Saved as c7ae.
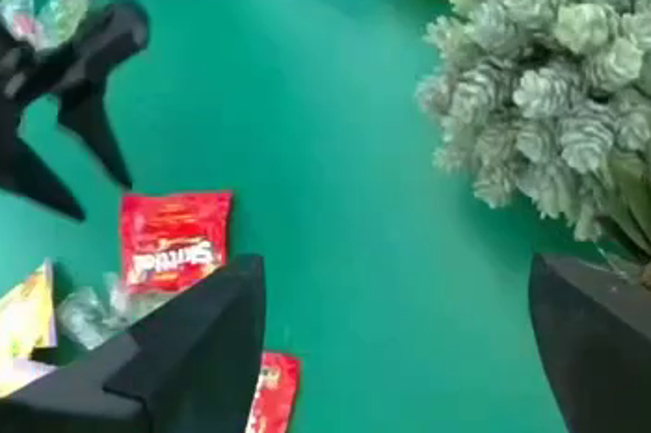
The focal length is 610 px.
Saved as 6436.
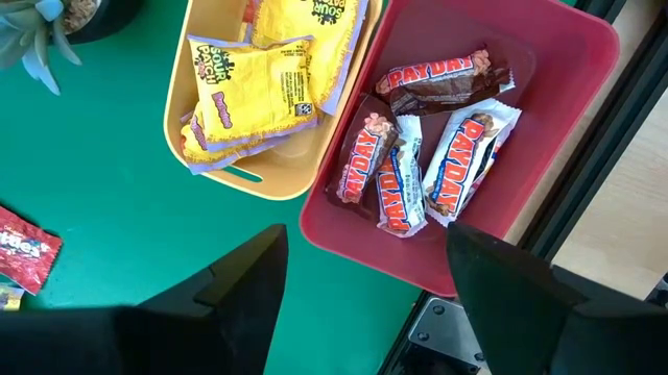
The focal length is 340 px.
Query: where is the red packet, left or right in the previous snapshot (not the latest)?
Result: Left
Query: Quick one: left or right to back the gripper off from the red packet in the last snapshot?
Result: Right
